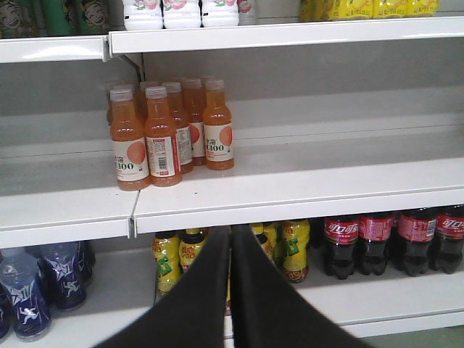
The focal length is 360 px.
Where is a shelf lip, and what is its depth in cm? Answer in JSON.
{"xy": [163, 40], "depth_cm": 52.2}
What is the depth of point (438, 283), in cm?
87.1
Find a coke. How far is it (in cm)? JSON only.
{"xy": [445, 254], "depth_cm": 88.1}
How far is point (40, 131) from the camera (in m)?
0.90
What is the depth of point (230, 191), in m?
0.70
